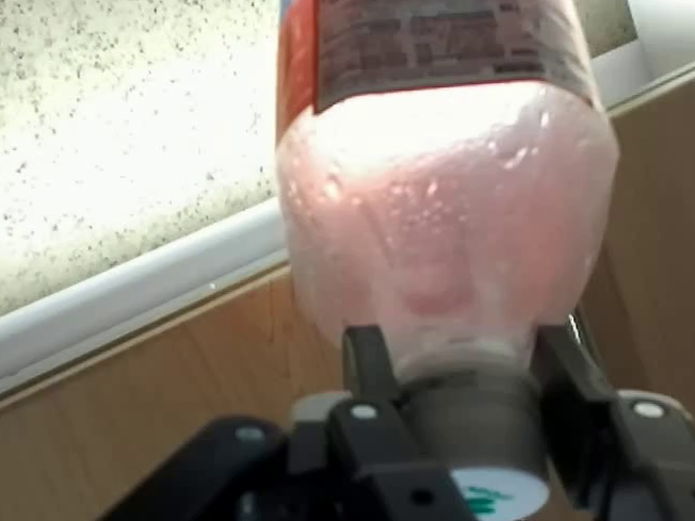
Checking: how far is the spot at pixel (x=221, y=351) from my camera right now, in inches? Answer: Close to 11.7 inches.
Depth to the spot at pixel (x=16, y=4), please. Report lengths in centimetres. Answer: Close to 53.9 centimetres.
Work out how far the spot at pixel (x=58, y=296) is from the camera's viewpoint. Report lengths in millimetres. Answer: Looks like 549 millimetres.
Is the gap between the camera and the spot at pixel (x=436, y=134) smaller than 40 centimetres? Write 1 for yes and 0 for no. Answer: 1
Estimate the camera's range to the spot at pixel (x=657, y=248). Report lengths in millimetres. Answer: Somewhere near 386 millimetres.
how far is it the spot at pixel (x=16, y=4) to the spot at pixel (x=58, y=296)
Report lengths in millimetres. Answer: They're about 202 millimetres apart.
